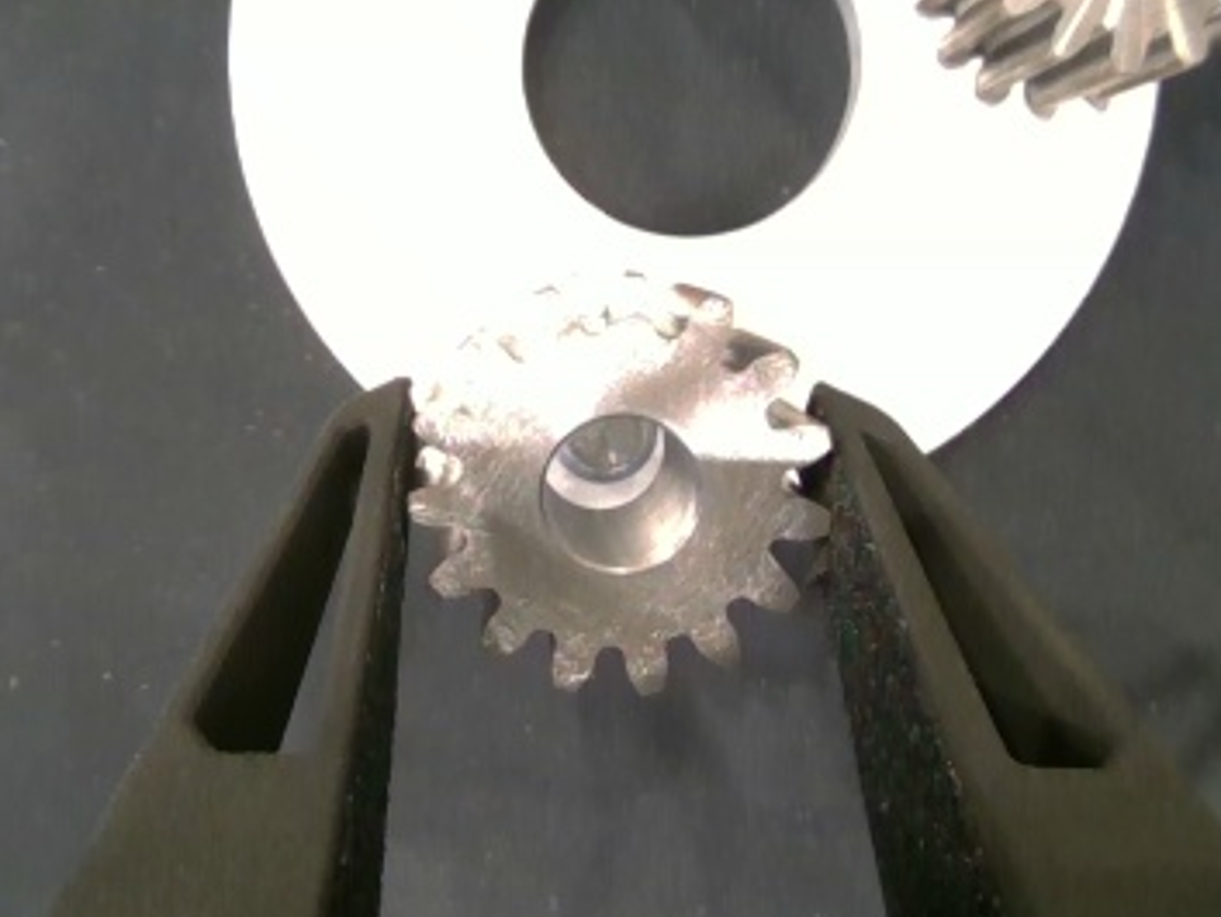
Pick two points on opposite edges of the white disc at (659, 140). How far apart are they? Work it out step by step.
True span ≈ 13.7 cm
Opposite edges: (240, 140), (1146, 140)
Apparent span = 1146 - 240 = 906 px
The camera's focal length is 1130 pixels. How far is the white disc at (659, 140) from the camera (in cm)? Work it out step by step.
Depth = focal length * true span / apparent span = 1130 * 13.7 / 906 = 17.1 cm
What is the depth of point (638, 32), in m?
0.173
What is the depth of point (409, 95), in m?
0.170
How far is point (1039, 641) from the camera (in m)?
0.087
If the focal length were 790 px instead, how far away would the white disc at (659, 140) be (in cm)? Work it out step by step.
Depth = focal length * true span / apparent span = 790 * 13.7 / 906 = 11.9 cm
